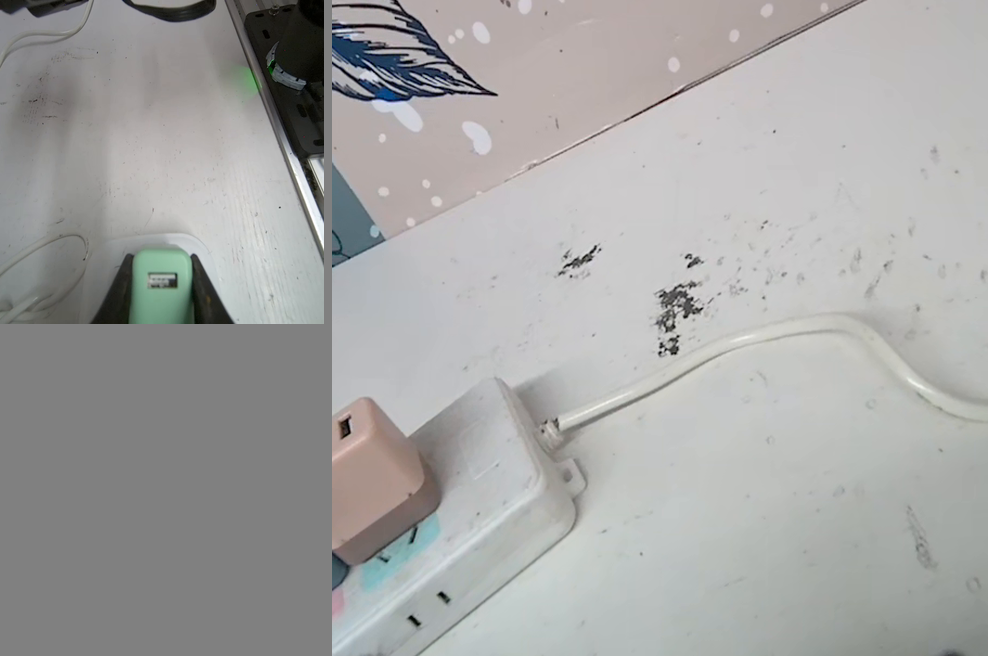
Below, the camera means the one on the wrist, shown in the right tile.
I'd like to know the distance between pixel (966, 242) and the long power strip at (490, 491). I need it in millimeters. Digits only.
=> 218
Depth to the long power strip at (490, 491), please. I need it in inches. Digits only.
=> 11.3
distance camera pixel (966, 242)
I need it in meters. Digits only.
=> 0.309
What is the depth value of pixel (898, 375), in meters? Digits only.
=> 0.277
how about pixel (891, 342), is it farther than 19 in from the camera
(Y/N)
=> N
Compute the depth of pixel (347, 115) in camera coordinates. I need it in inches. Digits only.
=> 21.8
